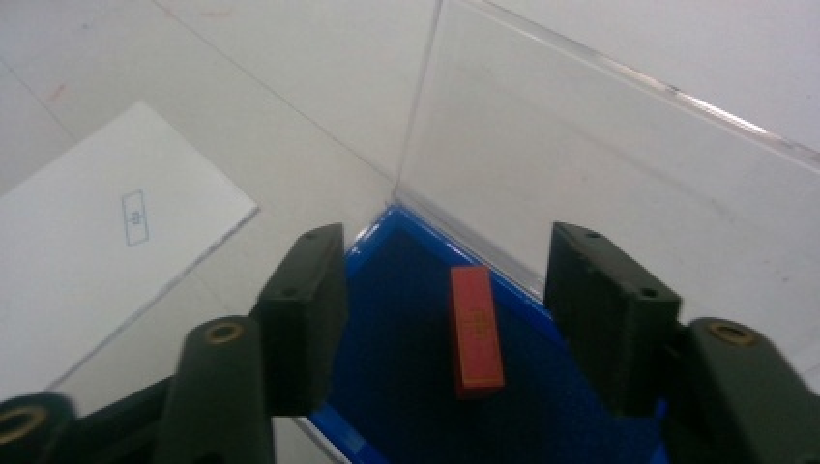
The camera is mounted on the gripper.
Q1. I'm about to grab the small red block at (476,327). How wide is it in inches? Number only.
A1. 0.5

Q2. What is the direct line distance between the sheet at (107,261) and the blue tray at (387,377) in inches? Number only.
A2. 5.6

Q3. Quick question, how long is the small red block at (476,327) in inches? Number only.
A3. 1.5

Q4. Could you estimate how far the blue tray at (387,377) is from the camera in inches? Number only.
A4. 5.7

